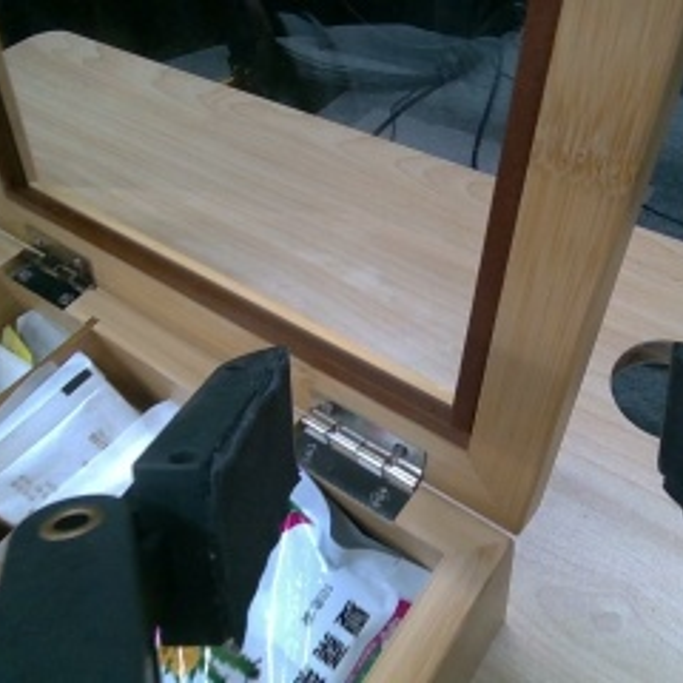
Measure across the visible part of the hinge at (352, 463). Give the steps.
Actual span ~ 1.9 cm
Edge pixels: (339, 487), (375, 426)
Span in the image = sqrt((375 - 339)**2 + (487 - 426)**2) = 71 px
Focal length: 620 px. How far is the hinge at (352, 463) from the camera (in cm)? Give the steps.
Depth = focal length * actual span / span in the image = 620 * 1.9 / 71 = 16.6 cm
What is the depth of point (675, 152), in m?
1.39
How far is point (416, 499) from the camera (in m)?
0.15
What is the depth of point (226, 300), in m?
0.18
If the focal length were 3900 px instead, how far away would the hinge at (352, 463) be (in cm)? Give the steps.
Depth = focal length * actual span / span in the image = 3900 * 1.9 / 71 = 104.4 cm
